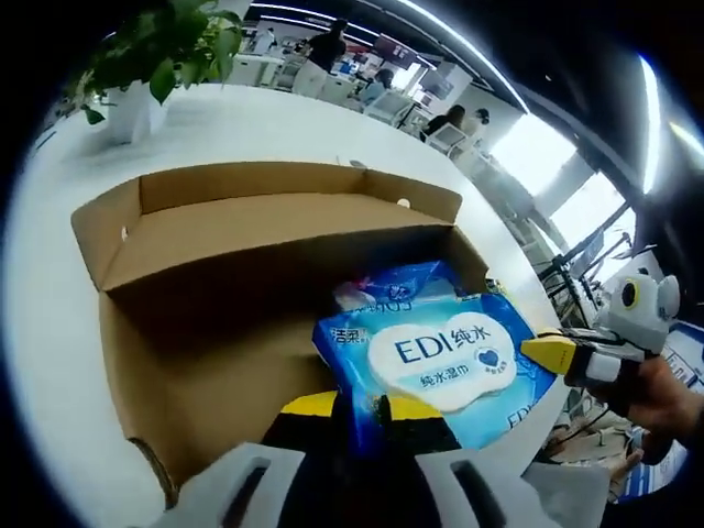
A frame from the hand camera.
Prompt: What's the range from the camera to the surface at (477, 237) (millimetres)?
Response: The surface at (477, 237) appears at a camera distance of 512mm.

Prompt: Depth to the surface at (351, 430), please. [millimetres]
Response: The surface at (351, 430) lies at roughly 93mm from the camera.

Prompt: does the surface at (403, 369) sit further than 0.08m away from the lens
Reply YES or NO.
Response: YES.

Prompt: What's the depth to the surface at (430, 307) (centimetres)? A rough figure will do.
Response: The estimated depth of the surface at (430, 307) from the camera is 16cm.

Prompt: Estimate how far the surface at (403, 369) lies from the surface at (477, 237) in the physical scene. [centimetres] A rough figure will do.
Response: The vector from the surface at (477, 237) to the surface at (403, 369) has a length of 50cm.

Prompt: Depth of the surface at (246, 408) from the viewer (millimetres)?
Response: Looking through the camera, the surface at (246, 408) is about 128mm away.

